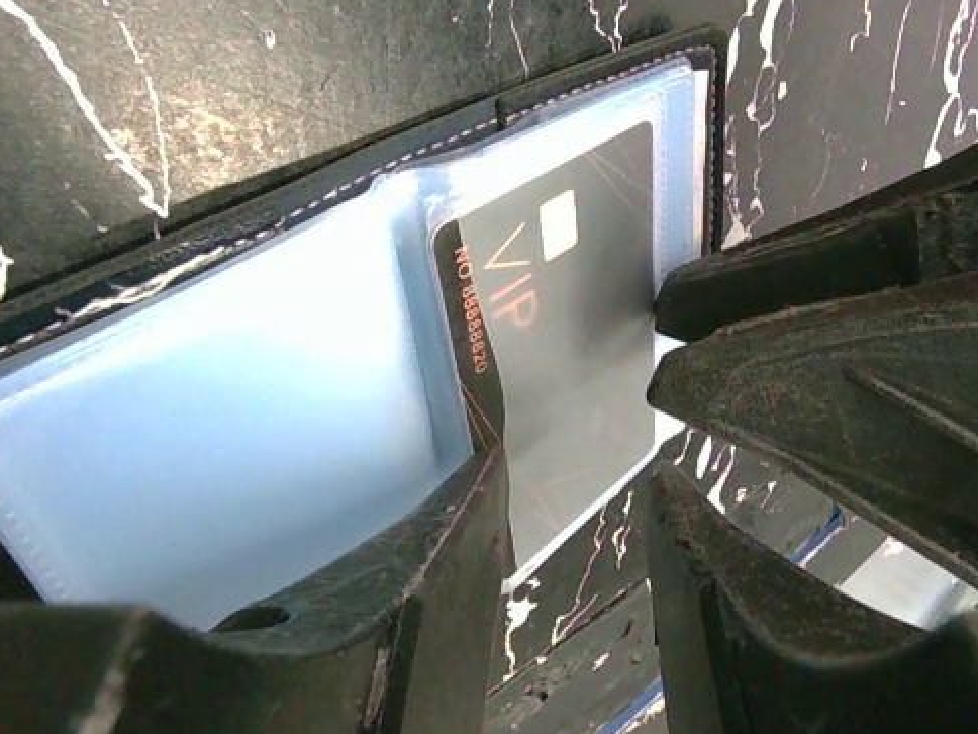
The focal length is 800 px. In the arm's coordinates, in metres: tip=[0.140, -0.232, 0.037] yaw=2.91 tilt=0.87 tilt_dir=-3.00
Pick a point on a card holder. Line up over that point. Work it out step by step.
Card holder: at (199, 417)
Spot straight below the gripper: (513, 438)
Offset right in the image: about -0.054 m
Offset up in the image: about 0.032 m
Image right, in the arm's axes = (cos(yaw), sin(yaw)) = (cos(2.91), sin(2.91)) = (-0.973, 0.230)
Image up, in the arm's axes = (-sin(yaw), cos(yaw)) = (-0.230, -0.973)
Move = offset right * image right + offset up * image up = -0.054 * (-0.973, 0.230) + 0.032 * (-0.230, -0.973) = (0.045, -0.044) m
Goal = tip + move = (0.140, -0.232) + (0.045, -0.044) = (0.185, -0.276) m
Distance to move = sqrt(0.045^2 + (-0.044)^2) = 0.063 m
Lined up already (within 0.02 m)? 0.063 >= 0.02, so no
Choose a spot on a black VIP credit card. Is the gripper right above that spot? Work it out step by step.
Black VIP credit card: at (548, 267)
Spot straight below the gripper: (513, 438)
Offset right in the image: about 0.012 m
Offset up in the image: about 0.033 m
Image right, in the arm's axes = (cos(yaw), sin(yaw)) = (cos(2.91), sin(2.91)) = (-0.973, 0.230)
Image up, in the arm's axes = (-sin(yaw), cos(yaw)) = (-0.230, -0.973)
Move = offset right * image right + offset up * image up = 0.012 * (-0.973, 0.230) + 0.033 * (-0.230, -0.973) = (-0.019, -0.029) m
Goal = tip + move = (0.140, -0.232) + (-0.019, -0.029) = (0.121, -0.261) m
Distance to move = sqrt((-0.019)^2 + (-0.029)^2) = 0.035 m
Lined up (within 0.02 m)? 0.035 >= 0.02, so no
